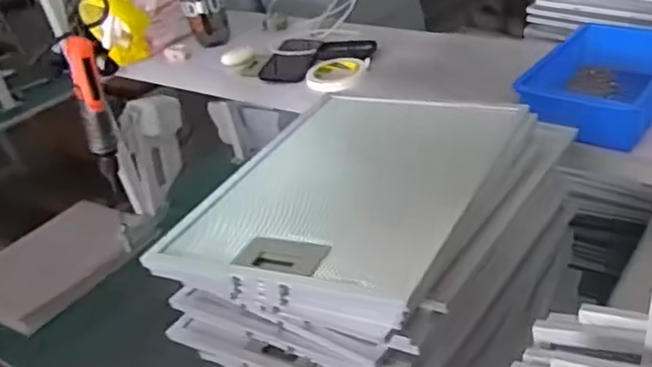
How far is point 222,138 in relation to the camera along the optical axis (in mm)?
1852

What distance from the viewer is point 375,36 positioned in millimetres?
1202

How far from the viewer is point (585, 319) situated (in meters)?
0.399

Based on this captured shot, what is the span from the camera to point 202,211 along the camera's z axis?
69.3cm

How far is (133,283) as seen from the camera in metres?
1.678

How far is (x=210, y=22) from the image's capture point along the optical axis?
1322mm

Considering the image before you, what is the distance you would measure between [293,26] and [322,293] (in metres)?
0.898

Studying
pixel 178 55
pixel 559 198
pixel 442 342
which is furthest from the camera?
pixel 178 55

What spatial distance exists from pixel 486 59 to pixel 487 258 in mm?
619

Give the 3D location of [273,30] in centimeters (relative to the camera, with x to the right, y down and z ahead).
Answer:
(-9.8, -31.6, 136.0)

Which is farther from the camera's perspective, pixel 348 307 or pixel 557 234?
pixel 557 234

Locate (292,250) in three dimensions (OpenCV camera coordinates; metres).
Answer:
(-0.025, 0.059, 0.593)

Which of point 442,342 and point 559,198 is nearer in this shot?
point 442,342

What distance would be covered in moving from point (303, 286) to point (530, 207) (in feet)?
0.835

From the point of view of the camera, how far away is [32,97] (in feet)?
8.436

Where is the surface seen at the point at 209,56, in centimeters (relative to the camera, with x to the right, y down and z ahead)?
(-22.1, -25.7, 135.7)

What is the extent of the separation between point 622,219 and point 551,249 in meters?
0.507

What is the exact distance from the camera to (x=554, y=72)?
85.1 centimetres

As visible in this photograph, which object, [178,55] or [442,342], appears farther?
[178,55]

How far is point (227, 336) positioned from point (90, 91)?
444 mm

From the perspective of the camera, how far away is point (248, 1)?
164.1 centimetres

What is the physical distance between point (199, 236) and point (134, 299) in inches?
42.76

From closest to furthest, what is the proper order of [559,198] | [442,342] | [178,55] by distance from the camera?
[442,342], [559,198], [178,55]
